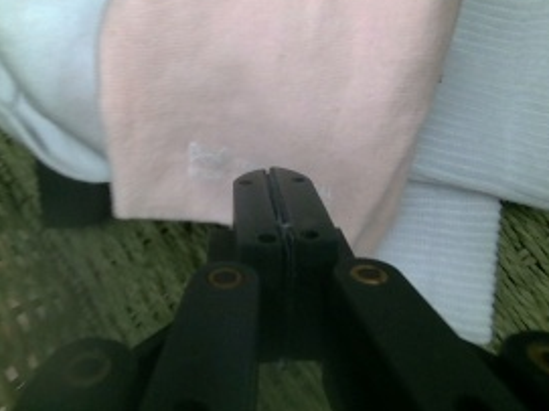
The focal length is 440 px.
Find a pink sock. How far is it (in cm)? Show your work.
Pixel: (270, 96)
Endpoints: (102, 62), (427, 108)
Apparent span = sqrt((427 - 102)^2 + (108 - 62)^2) = 328 px
True span ≈ 9.2 cm
Distance from the camera = focal length * true span / apparent span = 440 * 9.2 / 328 = 12.3 cm
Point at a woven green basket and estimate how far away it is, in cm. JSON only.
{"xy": [21, 286], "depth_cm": 15.5}
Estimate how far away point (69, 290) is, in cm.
17.9
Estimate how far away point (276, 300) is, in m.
0.081
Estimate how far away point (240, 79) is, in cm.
12.5
